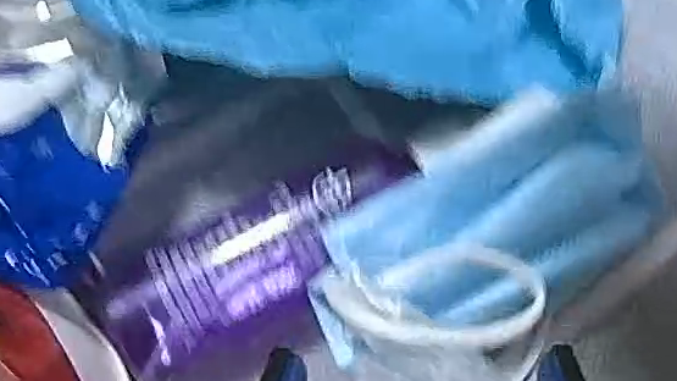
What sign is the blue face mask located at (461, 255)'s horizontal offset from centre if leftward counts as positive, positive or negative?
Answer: negative
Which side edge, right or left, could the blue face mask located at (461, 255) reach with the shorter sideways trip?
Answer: right
